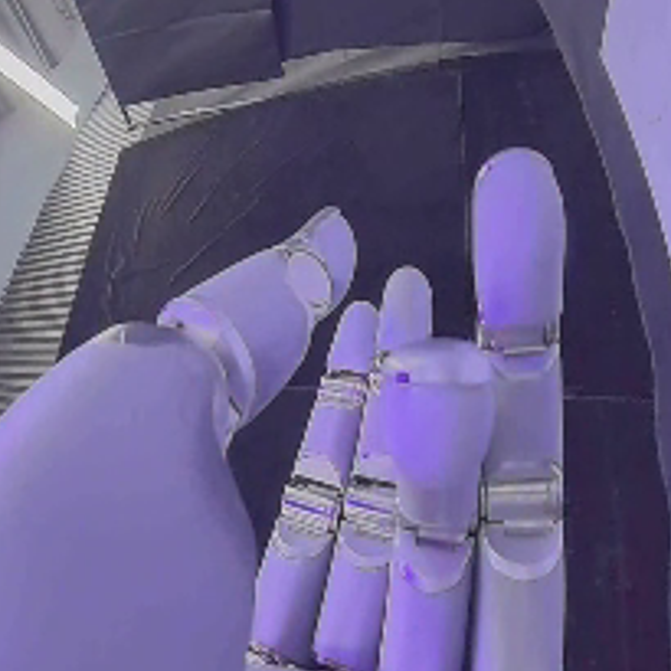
The estimated depth of the surface at (76, 283) from the camera is 41.1 inches.
The z-distance from the camera to the surface at (299, 21) is 48.0 inches.
Relative to the camera, the surface at (574, 355) sits at a depth of 30.0 inches.
The surface at (109, 106) appears at a camera distance of 59.3 inches.
The camera is separated from the surface at (466, 175) by 37.3 inches.
